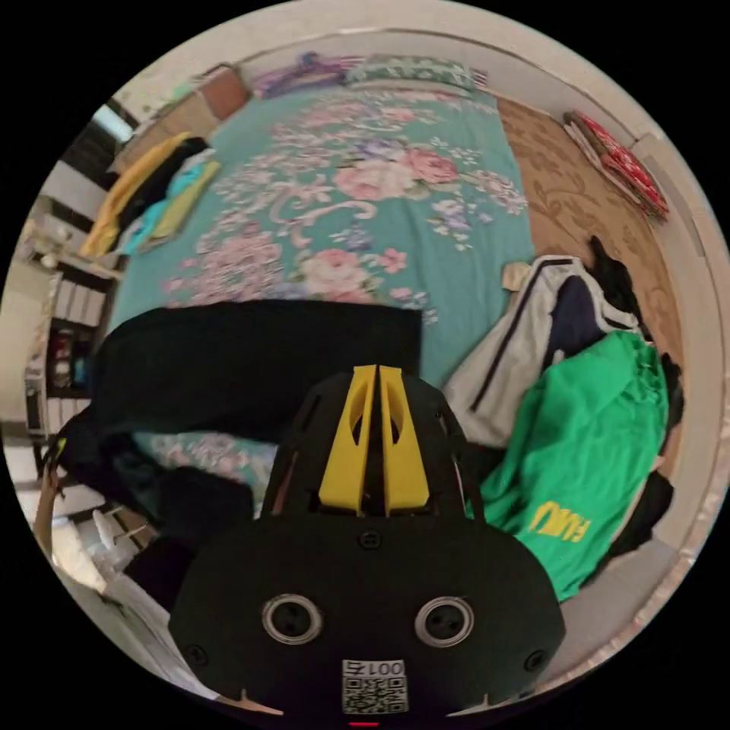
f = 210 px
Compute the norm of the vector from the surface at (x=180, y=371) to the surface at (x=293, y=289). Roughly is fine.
11 inches
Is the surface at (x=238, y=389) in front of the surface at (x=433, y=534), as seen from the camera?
no
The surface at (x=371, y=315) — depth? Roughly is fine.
12 inches
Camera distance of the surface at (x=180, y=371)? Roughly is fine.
13 inches
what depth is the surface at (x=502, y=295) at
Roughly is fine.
11 inches
